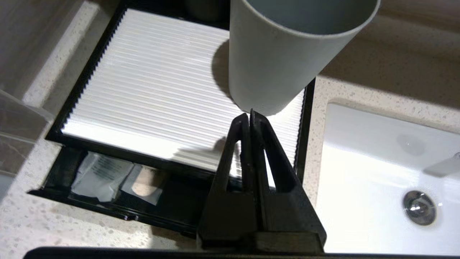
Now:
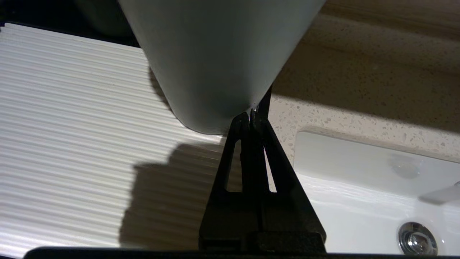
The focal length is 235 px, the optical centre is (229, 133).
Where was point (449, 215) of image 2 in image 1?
[448, 186]
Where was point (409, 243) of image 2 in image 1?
[412, 207]
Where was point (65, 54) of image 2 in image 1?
[171, 31]
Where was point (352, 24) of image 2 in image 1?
[376, 18]
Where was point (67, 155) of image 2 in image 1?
[182, 98]
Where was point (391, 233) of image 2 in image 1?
[397, 198]
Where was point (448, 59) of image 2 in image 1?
[454, 49]
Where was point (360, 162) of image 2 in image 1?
[375, 132]
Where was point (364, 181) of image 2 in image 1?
[377, 152]
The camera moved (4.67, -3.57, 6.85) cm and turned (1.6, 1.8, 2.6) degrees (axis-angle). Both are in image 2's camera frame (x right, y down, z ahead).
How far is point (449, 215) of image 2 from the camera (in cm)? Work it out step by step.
Match in image 1: (448, 186)
Lens distortion: small
Corrected for the turn = (448, 186) rotated by (-1.6, -1.8, -2.6) degrees = (438, 182)
Shift in y = 182 − 215 = -33 px
Pixels from centre = 182 − 133 = 49 px
Depth = (focal length × move down − pixels from centre × move ahead) ÷ shift = (235 × (-3.57) − 49 × 6.85) ÷ (-33) = (-838.95 − 335.65) ÷ (-33) = -1174.6 ÷ (-33) = 35.6 cm
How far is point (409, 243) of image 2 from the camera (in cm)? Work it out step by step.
Match in image 1: (412, 207)
Lens distortion: small
Corrected for the turn = (412, 207) rotated by (-1.6, -1.8, -2.6) degrees = (405, 204)
Shift in y = 204 − 243 = -39 px
Pixels from centre = 204 − 133 = 71 px
Depth = (focal length × move down − pixels from centre × move ahead) ÷ shift = (235 × (-3.57) − 71 × 6.85) ÷ (-39) = (-838.95 − 486.35) ÷ (-39) = -1325.3 ÷ (-39) = 34.0 cm
